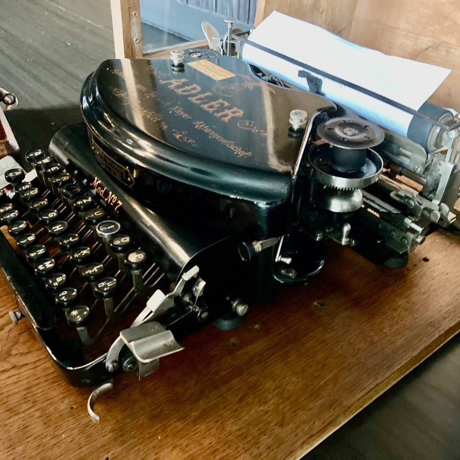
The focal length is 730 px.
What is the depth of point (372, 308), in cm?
63.9
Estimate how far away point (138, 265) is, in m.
0.56
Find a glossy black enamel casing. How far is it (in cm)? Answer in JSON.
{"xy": [199, 139], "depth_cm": 57.4}
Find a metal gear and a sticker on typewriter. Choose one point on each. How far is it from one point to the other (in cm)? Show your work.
Metal gear: pixel (340, 176), depth: about 53.1 cm
Sticker on typewriter: pixel (211, 69), depth: about 68.7 cm
Offset in the image plane: about 14.9 cm
Depth offset = 68.7 - 53.1 = 15.6 cm
Total distance = sqrt(offset in the image plane^2 + depth offset^2) = sqrt(14.9^2 + 15.6^2) = 21.6 cm
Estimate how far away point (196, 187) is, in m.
0.55
